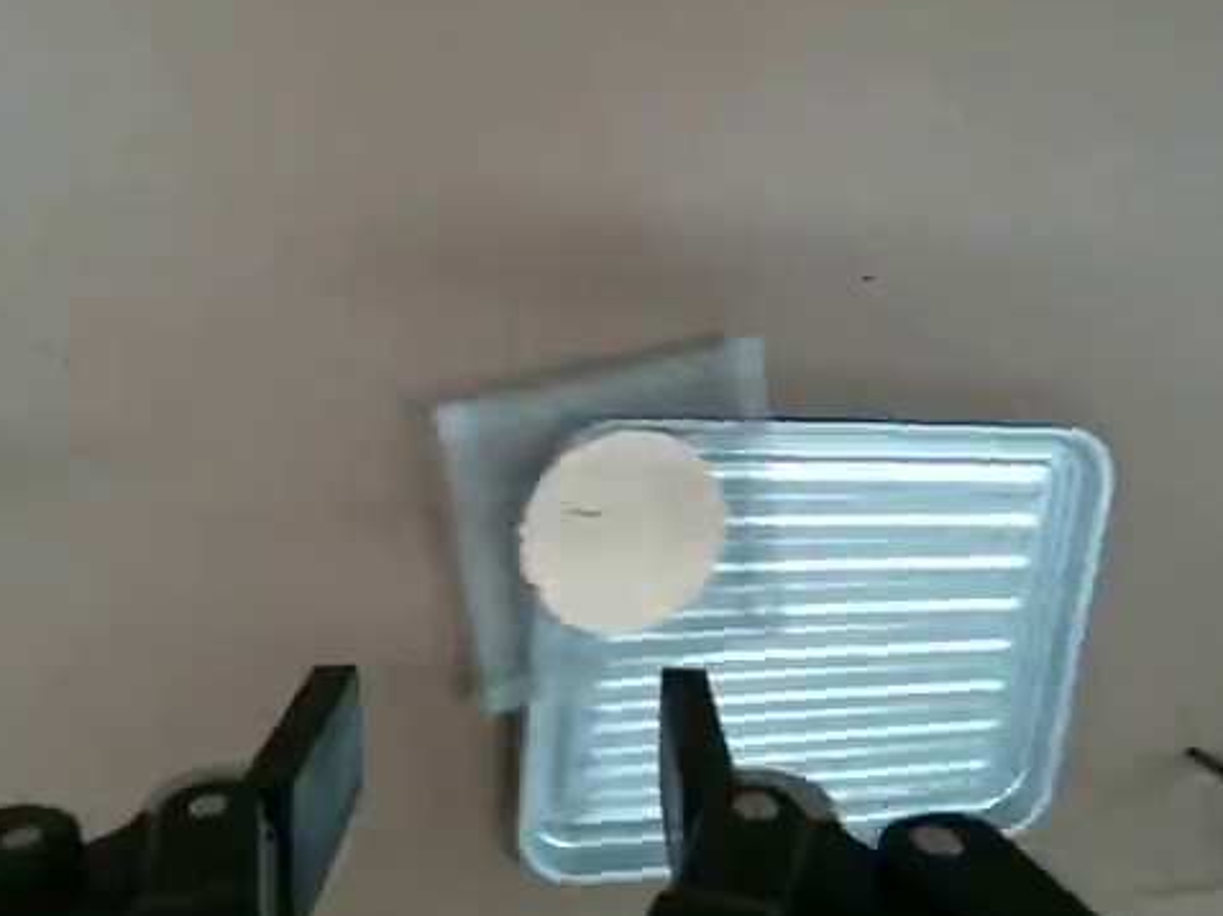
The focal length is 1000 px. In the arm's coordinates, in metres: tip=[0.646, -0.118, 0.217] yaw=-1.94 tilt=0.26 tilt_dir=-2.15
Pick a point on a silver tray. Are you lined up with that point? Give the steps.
Silver tray: pixel (840, 635)
Spot straight below the gripper: (398, 427)
Gap right in the image ≈ 0.185 m
Gap up in the image ≈ -0.104 m
Image right, in the arm's axes = (cos(yaw), sin(yaw)) = (cos(-1.94), sin(-1.94)) = (-0.361, -0.933)
Image up, in the arm's axes = (-sin(yaw), cos(yaw)) = (0.933, -0.361)
Move = gap right × image right + gap up × image up = 0.185 × (-0.361, -0.933) + (-0.104) × (0.933, -0.361) = (-0.164, -0.135) m
Goal = tip + move = (0.646, -0.118) + (-0.164, -0.135) = (0.482, -0.253) m
Length of the move = √((-0.164)² + (-0.135)²) = 0.212 m
Lined up (within 0.02 m)? 0.212 ≥ 0.02, so no
